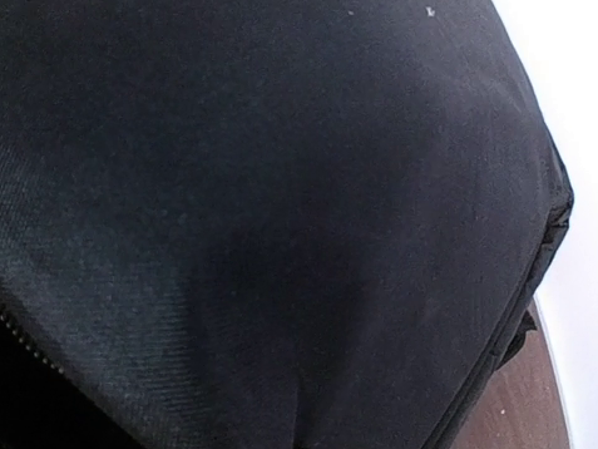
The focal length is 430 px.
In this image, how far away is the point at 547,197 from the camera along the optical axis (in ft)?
0.855

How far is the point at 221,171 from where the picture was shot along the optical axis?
12.1cm

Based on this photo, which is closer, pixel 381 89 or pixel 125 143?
pixel 125 143

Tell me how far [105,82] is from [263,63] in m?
0.054

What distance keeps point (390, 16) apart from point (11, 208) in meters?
0.179

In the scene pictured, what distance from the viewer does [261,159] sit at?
129 millimetres

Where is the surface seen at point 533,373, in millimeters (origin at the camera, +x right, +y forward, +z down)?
(221, 340, 136)

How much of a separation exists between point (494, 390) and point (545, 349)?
9.9 centimetres

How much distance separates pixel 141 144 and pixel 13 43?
49 millimetres

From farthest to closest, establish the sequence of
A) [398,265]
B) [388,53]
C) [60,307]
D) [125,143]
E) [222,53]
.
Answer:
[388,53] > [398,265] > [222,53] > [125,143] > [60,307]

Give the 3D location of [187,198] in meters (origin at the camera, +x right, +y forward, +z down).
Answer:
(-0.030, 0.113, -0.007)

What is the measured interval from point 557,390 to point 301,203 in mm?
397

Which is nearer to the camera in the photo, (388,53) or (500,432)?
(388,53)

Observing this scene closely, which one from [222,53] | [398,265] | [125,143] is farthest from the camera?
[398,265]

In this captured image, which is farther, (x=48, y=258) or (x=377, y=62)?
(x=377, y=62)

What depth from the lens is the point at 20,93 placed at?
9.2 cm

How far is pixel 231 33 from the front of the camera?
0.133 meters

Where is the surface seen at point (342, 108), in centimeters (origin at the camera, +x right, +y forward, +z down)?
(1.6, 15.2, -4.2)

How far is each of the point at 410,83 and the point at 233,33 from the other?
8.6 centimetres

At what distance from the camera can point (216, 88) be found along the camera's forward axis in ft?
0.412

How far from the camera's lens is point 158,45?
11.8 cm

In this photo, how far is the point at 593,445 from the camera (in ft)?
1.241

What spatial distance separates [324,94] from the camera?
0.148 metres
